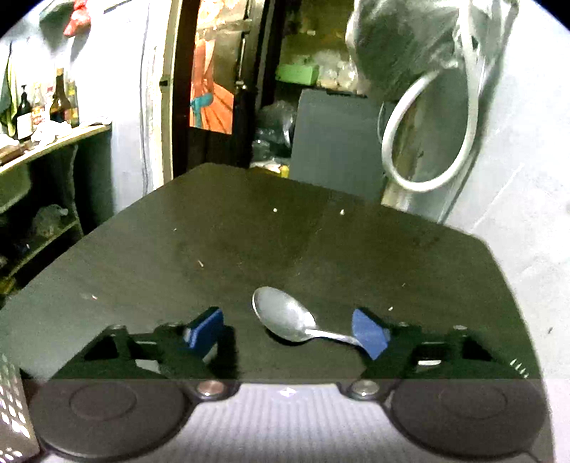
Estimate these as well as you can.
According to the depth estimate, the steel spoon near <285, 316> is 17.1 centimeters from the camera.
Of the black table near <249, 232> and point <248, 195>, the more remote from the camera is point <248, 195>.
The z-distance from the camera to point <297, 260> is 23.9 centimeters.
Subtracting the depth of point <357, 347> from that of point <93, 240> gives 5.2 centimeters.
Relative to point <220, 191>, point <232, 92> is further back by 94.5 centimeters.
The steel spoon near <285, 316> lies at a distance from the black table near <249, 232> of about 12.1 centimeters.
